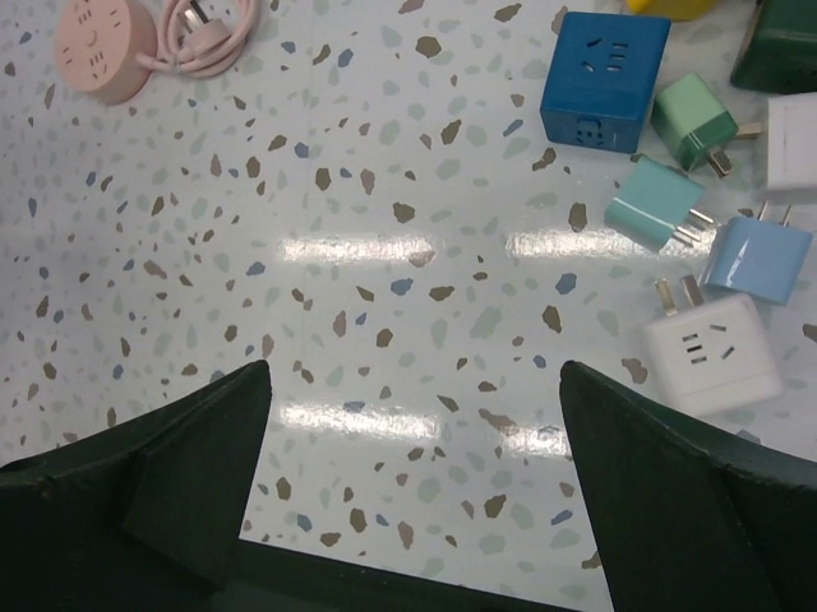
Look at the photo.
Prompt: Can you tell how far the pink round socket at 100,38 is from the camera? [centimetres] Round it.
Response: That's 46 centimetres.

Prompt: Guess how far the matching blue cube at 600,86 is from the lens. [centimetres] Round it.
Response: 28 centimetres from the camera.

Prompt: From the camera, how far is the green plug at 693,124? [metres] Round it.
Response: Estimated at 0.28 metres.

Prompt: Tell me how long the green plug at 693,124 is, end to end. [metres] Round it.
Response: Estimated 0.06 metres.

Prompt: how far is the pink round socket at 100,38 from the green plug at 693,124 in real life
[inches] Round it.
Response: It comes to 20 inches.

